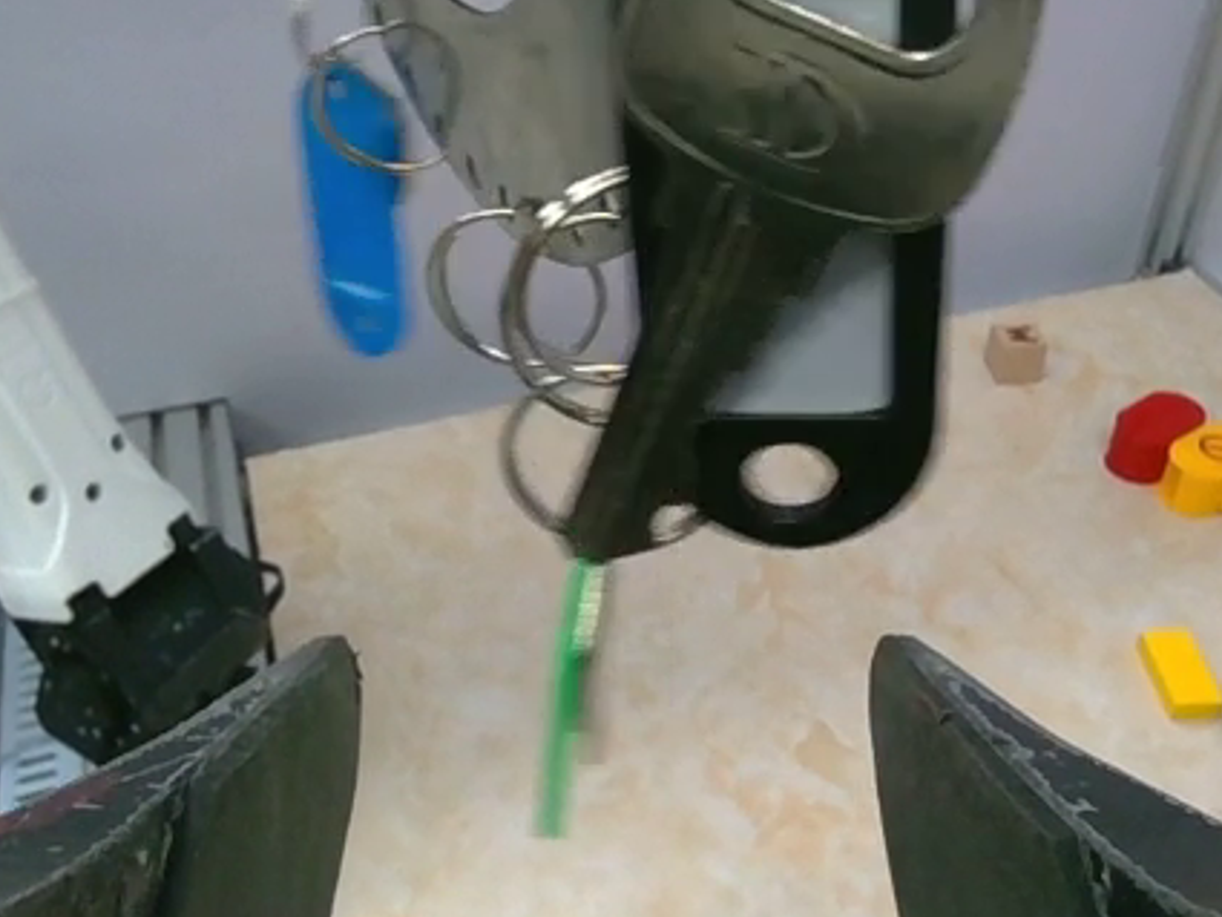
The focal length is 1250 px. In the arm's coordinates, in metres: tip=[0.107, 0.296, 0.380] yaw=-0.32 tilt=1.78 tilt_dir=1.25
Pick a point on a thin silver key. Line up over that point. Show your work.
Thin silver key: at (820, 130)
Spot straight below the gripper: below the picture
Gap right in the picture ≈ 0.015 m
Gap up in the picture ≈ -0.022 m (measured in the arm's xy plane; from this camera angle, the point appears above the landing spot)
Picture right, in the arm's axes = (cos(yaw), sin(yaw)) = (cos(-0.32), sin(-0.32)) = (0.949, -0.315)
Picture up, in the arm's axes = (-sin(yaw), cos(yaw)) = (0.315, 0.949)
Move = gap right · picture right + gap up · picture up = 0.015 · (0.949, -0.315) + (-0.022) · (0.315, 0.949) = (0.007, -0.026) m
Goal = tip + move = (0.107, 0.296) + (0.007, -0.026) = (0.114, 0.270) m
Distance to move = √(0.007² + (-0.026)²) = 0.027 m
Already lined up (within 0.02 m)? 0.027 ≥ 0.02, so no
